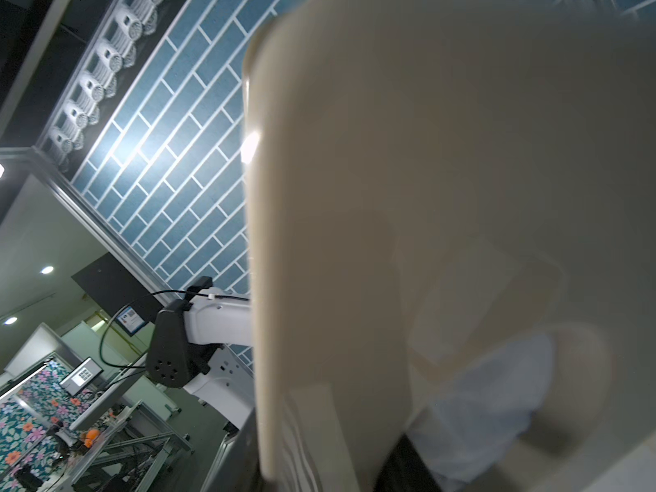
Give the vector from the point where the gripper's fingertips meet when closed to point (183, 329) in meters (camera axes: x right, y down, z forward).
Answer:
(-0.164, 0.039, 0.218)

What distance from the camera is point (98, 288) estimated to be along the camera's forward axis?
751 mm

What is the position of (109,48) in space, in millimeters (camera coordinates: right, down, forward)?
(-458, -384, 562)

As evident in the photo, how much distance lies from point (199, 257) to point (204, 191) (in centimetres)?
16.0

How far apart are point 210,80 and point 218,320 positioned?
48.2 centimetres

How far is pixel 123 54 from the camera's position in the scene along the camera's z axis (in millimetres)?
565

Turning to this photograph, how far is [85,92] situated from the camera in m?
0.595

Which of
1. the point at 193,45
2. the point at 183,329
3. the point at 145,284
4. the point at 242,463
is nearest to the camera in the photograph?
the point at 242,463

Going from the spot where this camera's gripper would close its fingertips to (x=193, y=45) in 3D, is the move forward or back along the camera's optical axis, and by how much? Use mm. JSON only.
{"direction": "forward", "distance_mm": 458}

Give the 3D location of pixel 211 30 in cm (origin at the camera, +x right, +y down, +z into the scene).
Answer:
(-23.0, -39.4, 54.2)

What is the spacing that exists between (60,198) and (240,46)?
1.875 ft

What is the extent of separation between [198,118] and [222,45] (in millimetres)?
142

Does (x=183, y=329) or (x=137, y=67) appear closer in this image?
(x=183, y=329)

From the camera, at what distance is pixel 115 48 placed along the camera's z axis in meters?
0.561

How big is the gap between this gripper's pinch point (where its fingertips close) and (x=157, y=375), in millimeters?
312

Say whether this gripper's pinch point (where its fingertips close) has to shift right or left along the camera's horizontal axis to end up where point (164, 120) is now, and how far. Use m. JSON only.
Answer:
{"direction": "left", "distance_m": 0.358}

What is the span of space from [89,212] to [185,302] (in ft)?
1.898

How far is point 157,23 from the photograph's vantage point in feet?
1.782

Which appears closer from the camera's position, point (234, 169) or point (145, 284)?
point (234, 169)

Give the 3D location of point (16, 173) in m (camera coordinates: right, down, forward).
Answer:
(-0.724, -0.157, 0.602)

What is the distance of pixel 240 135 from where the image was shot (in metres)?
0.589

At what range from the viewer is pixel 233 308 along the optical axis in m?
0.339

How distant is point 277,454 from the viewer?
4.5 cm

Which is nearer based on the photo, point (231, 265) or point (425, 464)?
point (425, 464)

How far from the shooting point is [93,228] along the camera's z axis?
0.675m

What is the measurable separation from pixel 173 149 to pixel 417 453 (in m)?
0.709

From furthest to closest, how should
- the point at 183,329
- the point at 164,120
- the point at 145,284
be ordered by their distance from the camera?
the point at 145,284 → the point at 164,120 → the point at 183,329
